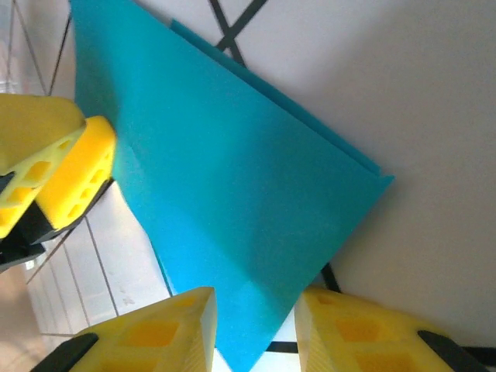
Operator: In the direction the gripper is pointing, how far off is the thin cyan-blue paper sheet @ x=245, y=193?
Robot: 0.021 m.
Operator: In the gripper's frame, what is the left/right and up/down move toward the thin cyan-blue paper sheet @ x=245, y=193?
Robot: 0.003 m left / 0.026 m up.
